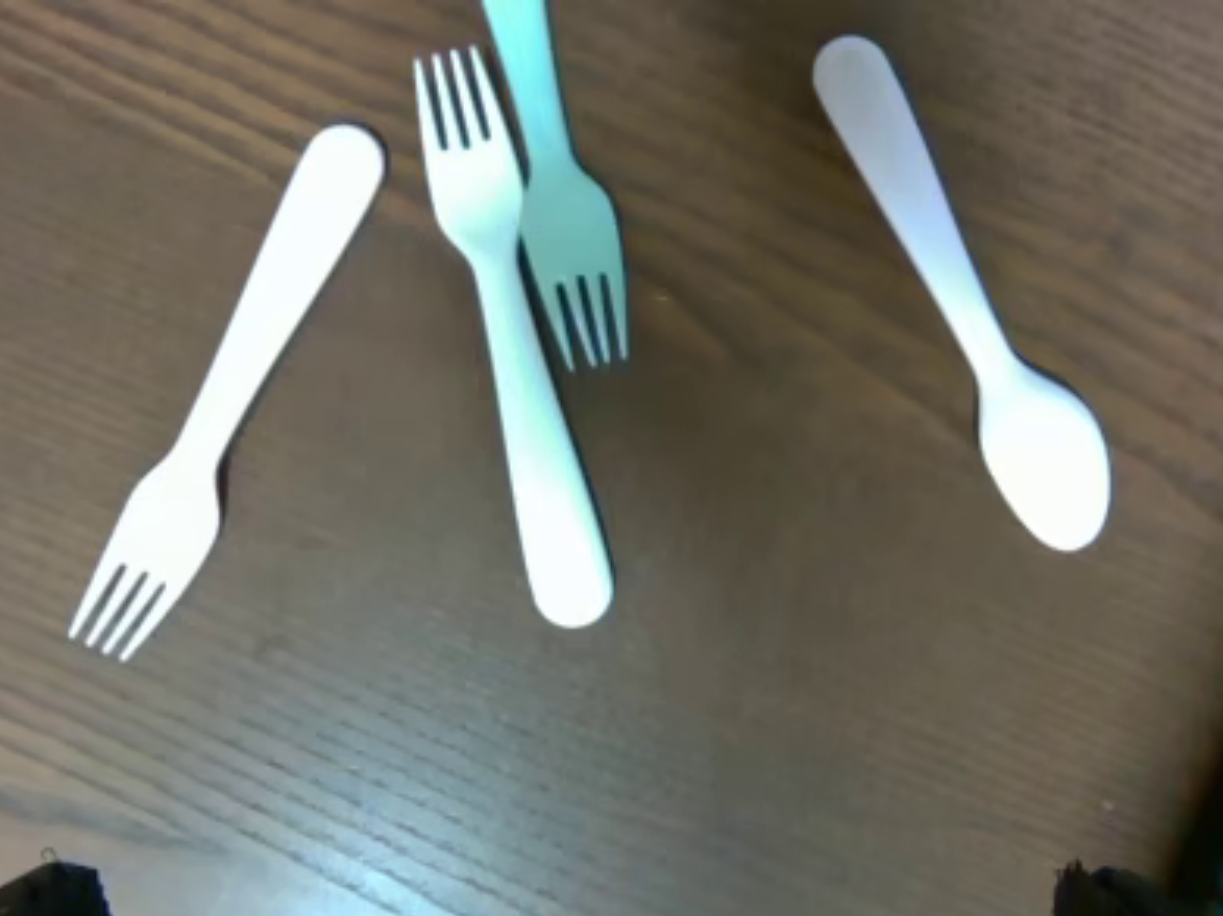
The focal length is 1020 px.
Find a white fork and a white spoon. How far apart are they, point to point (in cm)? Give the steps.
White fork: pixel (161, 545), depth ≈ 28.4 cm
White spoon: pixel (1043, 442), depth ≈ 28.6 cm
Offset in the image plane ≈ 25.0 cm
Depth offset = 28.6 − 28.4 = 0.2 cm
Straight-line distance = √(offset in the image plane² + depth offset²) = √(25.0² + 0.2²) = 25.0 cm
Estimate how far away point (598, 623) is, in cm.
28.8
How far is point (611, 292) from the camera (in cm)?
28.6
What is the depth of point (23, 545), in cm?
28.5
